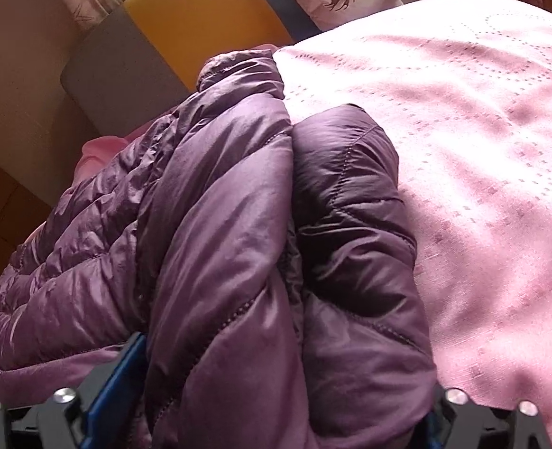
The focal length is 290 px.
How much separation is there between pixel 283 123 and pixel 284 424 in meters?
0.109

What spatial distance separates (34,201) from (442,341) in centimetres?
188.9

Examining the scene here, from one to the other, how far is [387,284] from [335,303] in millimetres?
18

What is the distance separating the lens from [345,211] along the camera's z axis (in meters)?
0.098

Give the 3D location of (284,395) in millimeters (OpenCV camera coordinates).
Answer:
(3, 41, 62)

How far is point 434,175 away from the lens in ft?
0.444

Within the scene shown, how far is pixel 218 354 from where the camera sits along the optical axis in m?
0.066

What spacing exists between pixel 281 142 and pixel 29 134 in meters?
1.654

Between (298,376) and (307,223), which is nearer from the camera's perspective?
(298,376)

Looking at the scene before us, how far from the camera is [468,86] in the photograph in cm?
16.1

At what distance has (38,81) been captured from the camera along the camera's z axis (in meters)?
0.913

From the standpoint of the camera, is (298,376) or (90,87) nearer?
(298,376)

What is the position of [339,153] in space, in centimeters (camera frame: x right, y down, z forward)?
(2.4, -2.7, 10.7)

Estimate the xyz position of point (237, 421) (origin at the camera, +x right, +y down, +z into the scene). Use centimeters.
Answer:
(-0.9, 4.6, 5.7)

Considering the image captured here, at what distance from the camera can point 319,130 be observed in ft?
0.386

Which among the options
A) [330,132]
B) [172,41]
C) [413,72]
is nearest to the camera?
[330,132]

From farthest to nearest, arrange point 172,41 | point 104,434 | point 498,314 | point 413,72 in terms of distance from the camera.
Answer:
1. point 172,41
2. point 413,72
3. point 498,314
4. point 104,434

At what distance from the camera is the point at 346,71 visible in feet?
0.791

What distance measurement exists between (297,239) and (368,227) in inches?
0.97

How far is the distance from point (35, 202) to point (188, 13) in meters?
1.355

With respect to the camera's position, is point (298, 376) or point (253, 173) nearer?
point (298, 376)

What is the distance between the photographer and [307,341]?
0.087m

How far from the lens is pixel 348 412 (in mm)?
69
